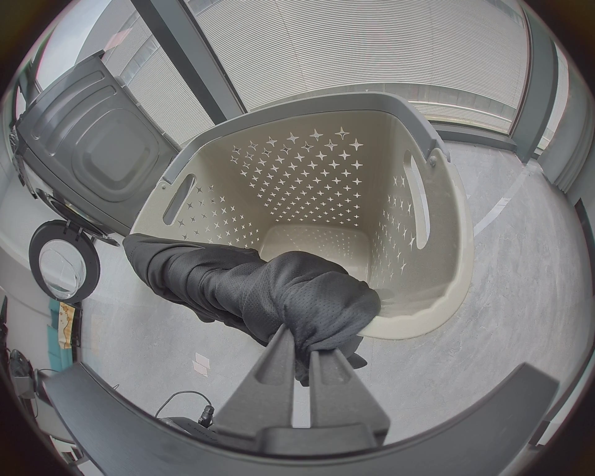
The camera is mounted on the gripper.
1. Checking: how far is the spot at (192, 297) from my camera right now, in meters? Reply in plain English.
The range from the camera to the spot at (192, 297) is 0.137 meters.
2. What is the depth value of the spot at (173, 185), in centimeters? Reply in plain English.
The depth of the spot at (173, 185) is 24.5 centimeters.
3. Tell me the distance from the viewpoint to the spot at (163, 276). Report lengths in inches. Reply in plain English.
The camera is separated from the spot at (163, 276) by 5.9 inches.
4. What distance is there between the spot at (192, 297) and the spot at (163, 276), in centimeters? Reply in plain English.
The direct distance between the spot at (192, 297) and the spot at (163, 276) works out to 5.4 centimeters.
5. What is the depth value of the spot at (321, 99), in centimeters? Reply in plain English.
The distance from the camera to the spot at (321, 99) is 17.1 centimeters.
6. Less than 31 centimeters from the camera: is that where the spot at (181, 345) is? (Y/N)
N
